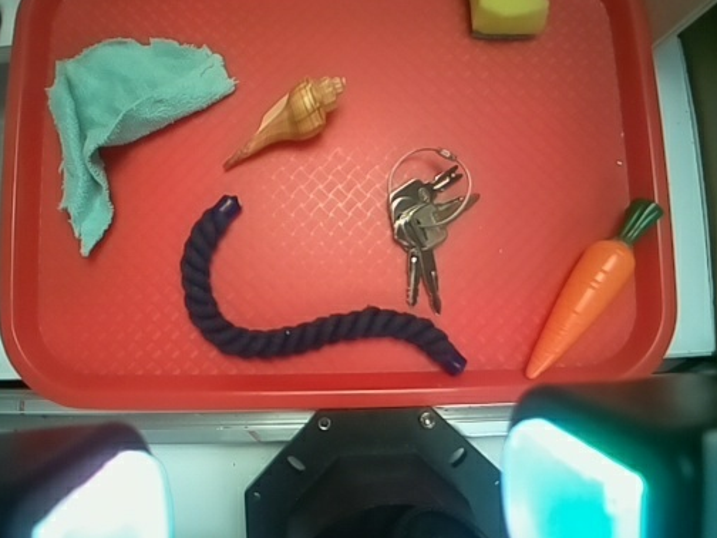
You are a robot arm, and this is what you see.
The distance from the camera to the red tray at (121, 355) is 28 cm.
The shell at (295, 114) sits 27 cm from the camera.
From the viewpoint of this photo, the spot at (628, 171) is 31 cm away.
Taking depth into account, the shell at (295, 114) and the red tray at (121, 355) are 18 cm apart.
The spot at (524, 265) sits 30 cm from the camera.
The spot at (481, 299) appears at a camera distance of 29 cm.
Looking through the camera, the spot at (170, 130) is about 29 cm away.
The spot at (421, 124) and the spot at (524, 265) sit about 11 cm from each other.
